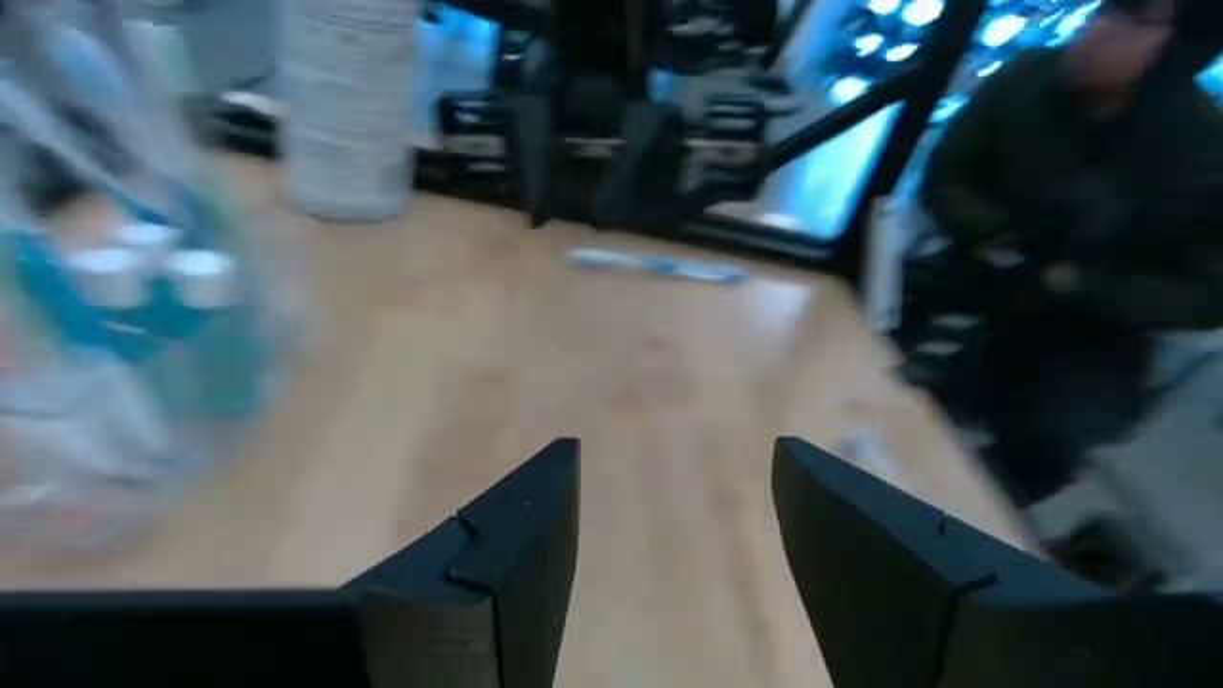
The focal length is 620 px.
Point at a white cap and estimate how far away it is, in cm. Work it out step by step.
Pixel: (201, 270)
Edges: (202, 251), (202, 308)
Size in the image = 308 − 251 = 57 px
Real size ≈ 2.8 cm
Distance from the camera = focal length × real size ÷ size in the image = 620 × 2.8 ÷ 57 = 30.5 cm
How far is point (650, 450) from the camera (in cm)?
40.9
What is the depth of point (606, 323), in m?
0.521
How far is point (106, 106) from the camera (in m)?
0.273
